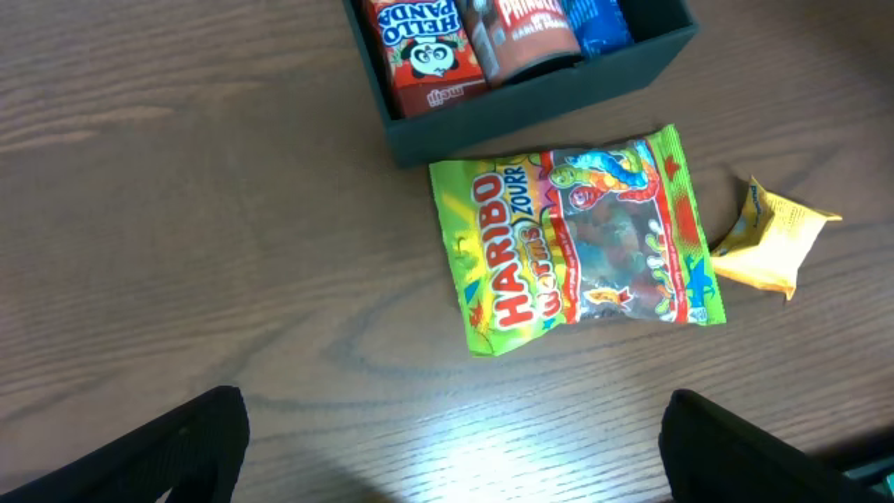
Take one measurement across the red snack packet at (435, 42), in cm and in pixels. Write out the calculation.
True size ≈ 5.6 cm
Opposite edges: (385, 59), (465, 33)
Size in pixels = √((465 - 385)² + (59 - 33)²) = 84 px
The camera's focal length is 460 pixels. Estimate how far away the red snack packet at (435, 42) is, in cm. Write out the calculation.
Depth = focal length · true size / size in pixels = 460 · 5.6 / 84 = 30.7 cm
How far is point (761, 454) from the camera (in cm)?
6.6
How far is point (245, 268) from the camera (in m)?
0.334
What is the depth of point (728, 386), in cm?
32.0
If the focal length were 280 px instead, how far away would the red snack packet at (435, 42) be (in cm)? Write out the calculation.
Depth = focal length · true size / size in pixels = 280 · 5.6 / 84 = 18.7 cm
